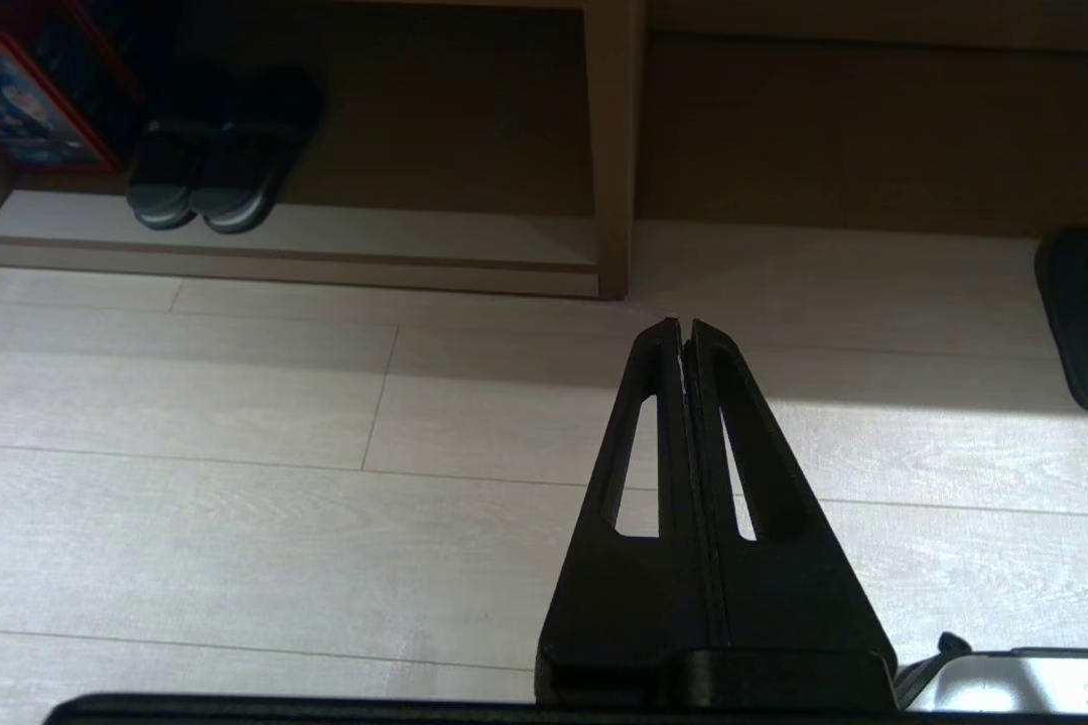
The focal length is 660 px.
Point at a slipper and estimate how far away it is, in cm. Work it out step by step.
Position in the image: (267, 132)
Edges: (222, 131), (290, 167)
Size in pixels = √((290 − 222)² + (167 − 131)²) = 77 px
Real size ≈ 10.1 cm
Depth = focal length × real size ÷ size in pixels = 660 × 10.1 ÷ 77 = 86.6 cm
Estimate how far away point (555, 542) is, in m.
0.74
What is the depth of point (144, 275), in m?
0.91
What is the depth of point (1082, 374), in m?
0.81
